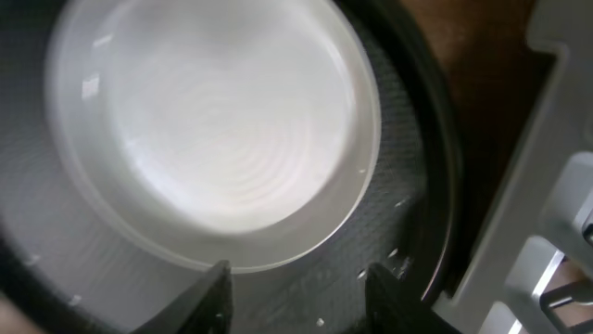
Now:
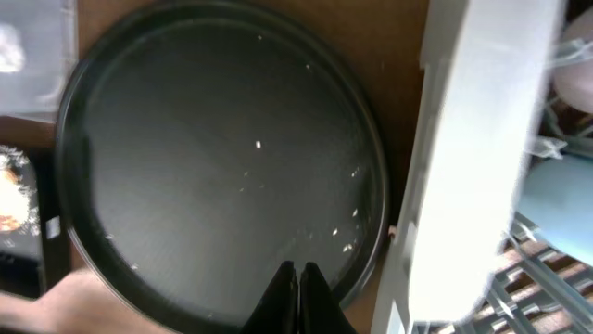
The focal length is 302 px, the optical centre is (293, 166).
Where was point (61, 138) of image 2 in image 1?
out of view
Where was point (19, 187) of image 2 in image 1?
out of view
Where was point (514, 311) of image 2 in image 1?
out of view
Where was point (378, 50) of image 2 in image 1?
[458, 14]
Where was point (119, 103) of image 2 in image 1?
[20, 77]
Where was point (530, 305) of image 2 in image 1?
out of view
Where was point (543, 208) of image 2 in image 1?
out of view
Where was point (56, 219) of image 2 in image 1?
out of view
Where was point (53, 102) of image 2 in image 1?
out of view
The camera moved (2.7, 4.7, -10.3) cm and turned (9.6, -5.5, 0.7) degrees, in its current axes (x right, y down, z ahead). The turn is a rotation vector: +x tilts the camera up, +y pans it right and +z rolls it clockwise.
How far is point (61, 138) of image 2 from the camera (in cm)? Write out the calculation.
In image 1: out of view, so can't triangulate
Depth ≈ 32.7 cm
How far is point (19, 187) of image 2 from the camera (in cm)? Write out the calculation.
In image 1: out of view, so can't triangulate
Depth ≈ 37.3 cm
